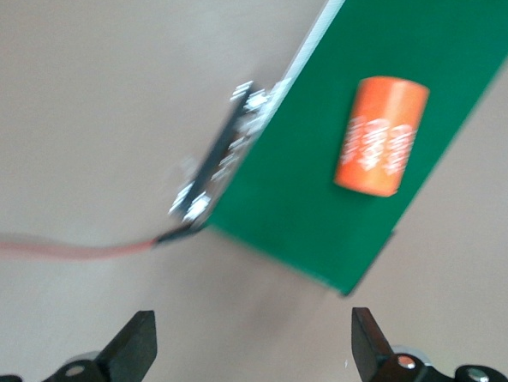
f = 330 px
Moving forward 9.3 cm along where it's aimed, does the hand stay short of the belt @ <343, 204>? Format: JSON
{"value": true}
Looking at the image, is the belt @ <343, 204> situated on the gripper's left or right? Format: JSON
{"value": "right"}
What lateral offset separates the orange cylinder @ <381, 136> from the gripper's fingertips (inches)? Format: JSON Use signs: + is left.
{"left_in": -4}
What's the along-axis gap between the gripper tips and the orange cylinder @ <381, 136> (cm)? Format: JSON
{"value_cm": 9}
